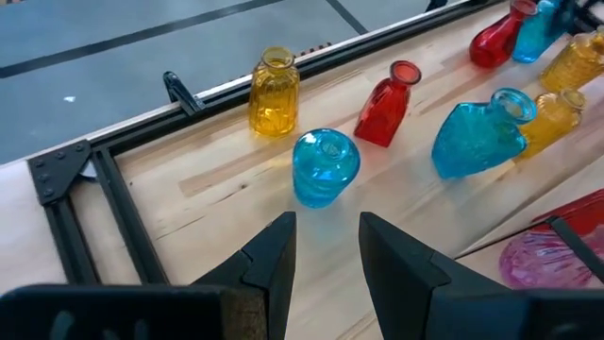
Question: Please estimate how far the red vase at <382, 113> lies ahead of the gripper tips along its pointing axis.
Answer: ~29 cm

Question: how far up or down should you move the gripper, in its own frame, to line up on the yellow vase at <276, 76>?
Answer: Up: 4 cm

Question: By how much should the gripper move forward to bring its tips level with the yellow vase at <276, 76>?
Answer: ~25 cm

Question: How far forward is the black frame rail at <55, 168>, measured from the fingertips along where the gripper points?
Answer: ~21 cm

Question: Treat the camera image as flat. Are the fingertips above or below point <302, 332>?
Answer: Above

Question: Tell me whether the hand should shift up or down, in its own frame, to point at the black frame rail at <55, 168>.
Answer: Down

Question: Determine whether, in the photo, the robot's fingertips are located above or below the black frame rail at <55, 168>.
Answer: Below

